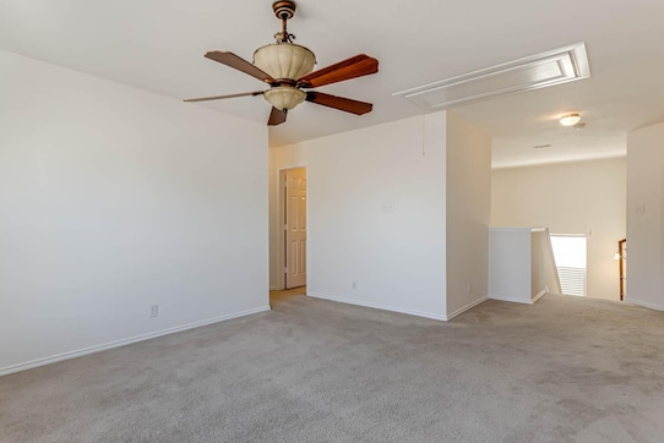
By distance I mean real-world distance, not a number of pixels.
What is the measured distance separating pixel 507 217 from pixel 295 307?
6.88m

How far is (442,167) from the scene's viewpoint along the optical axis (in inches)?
175

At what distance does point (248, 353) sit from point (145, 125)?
2525 mm

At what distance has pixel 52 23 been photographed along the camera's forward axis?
7.62ft

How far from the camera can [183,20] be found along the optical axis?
2.33 meters

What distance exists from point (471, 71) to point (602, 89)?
1593 mm

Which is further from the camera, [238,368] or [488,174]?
[488,174]

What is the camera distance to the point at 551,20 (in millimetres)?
2495

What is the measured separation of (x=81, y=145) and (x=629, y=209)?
713 centimetres

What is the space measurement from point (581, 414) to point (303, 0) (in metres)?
3.08

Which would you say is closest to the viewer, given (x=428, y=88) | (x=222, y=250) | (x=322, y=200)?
(x=428, y=88)

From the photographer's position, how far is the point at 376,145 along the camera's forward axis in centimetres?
503

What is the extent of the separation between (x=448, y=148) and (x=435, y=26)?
2.13 m

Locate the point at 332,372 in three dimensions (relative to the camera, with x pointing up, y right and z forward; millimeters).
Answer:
(-1216, -5, 2855)

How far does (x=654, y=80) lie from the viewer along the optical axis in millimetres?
3571

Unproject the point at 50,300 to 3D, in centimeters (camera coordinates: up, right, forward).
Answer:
(-68, -244, 290)

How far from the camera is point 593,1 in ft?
7.52

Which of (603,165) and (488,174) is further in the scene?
(603,165)

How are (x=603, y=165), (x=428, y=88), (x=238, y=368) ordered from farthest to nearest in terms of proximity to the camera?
1. (x=603, y=165)
2. (x=428, y=88)
3. (x=238, y=368)

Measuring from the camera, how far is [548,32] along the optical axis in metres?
2.65

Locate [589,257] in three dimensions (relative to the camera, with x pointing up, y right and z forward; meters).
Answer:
(-0.82, 5.79, 8.42)

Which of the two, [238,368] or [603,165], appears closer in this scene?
[238,368]

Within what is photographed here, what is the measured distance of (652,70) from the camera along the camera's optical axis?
334cm
